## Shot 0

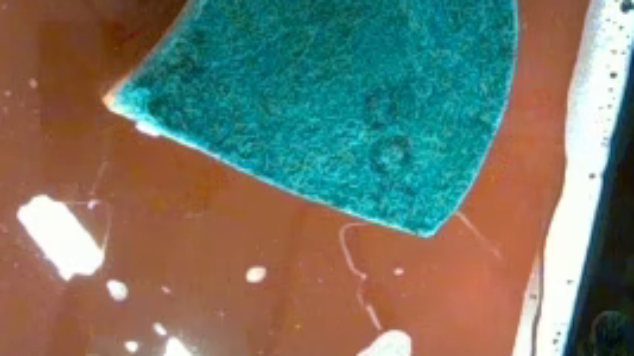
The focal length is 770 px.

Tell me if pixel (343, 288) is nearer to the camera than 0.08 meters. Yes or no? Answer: No.
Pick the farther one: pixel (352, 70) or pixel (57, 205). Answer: Pixel (57, 205).
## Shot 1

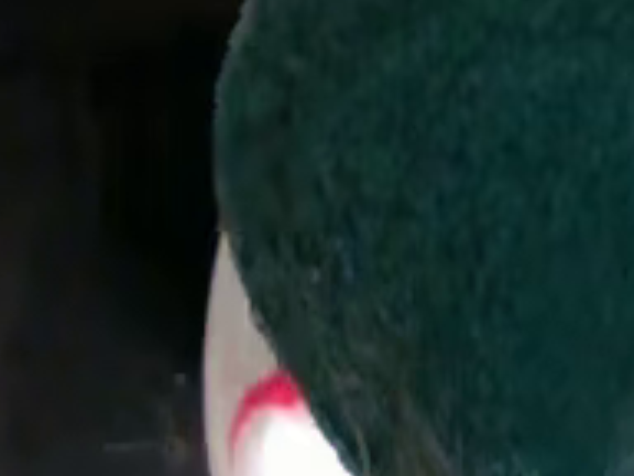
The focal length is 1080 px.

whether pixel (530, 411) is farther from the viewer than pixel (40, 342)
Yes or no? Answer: No.
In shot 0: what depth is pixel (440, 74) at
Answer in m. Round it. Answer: ~0.13 meters.
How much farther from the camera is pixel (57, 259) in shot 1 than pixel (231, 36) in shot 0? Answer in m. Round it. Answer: 0.05 meters.
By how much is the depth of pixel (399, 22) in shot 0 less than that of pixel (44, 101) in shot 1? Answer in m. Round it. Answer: 0.04 meters.
